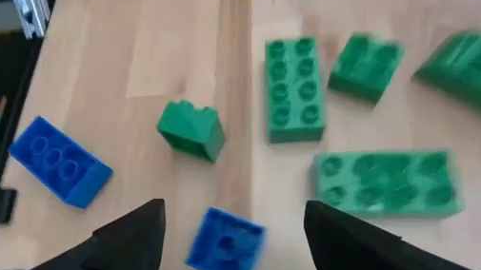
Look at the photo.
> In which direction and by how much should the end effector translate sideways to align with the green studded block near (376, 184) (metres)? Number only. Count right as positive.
0.071
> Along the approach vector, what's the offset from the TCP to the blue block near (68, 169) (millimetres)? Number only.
81
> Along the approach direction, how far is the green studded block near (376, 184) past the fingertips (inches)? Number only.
1.6
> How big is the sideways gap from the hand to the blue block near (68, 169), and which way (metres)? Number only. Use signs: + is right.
-0.100
